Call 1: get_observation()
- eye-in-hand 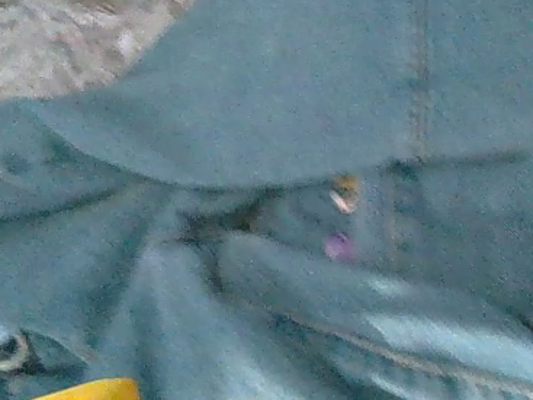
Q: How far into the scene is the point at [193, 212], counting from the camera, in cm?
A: Approx. 33.5 centimetres
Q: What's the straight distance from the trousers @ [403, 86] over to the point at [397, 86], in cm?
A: Approx. 0.3 centimetres
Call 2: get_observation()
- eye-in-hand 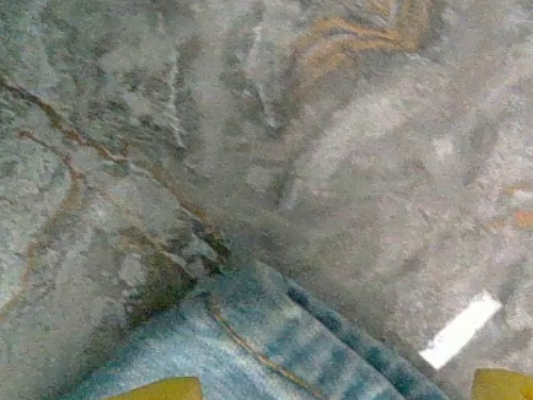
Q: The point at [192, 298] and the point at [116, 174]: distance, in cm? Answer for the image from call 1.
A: Approx. 13.1 centimetres
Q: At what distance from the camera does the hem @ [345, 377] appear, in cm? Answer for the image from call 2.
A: Approx. 15.3 centimetres
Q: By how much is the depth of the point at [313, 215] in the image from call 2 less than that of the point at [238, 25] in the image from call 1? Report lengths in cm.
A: 21.0 centimetres
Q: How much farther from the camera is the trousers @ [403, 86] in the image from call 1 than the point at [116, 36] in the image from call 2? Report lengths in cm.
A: 13.1 centimetres
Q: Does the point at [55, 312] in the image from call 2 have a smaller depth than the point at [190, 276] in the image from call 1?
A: Yep
